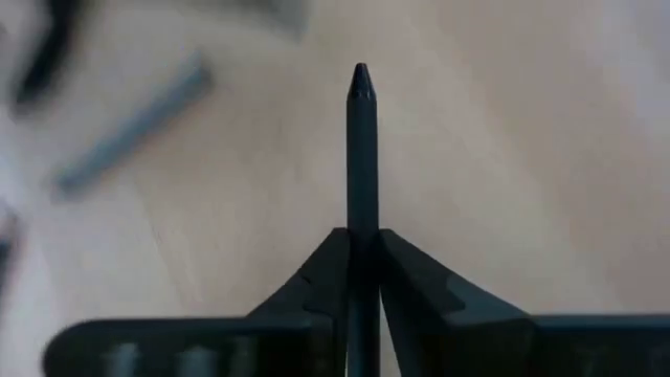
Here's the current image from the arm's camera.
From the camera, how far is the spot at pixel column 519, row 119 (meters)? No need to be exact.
Around 0.13 m.
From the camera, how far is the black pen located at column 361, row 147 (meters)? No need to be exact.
Around 0.10 m.
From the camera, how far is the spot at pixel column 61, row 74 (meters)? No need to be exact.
Around 0.17 m.
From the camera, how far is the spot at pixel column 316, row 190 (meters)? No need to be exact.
Around 0.14 m.
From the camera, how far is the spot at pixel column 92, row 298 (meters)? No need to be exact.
Around 0.14 m.
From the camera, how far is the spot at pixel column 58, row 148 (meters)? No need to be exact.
Around 0.16 m.
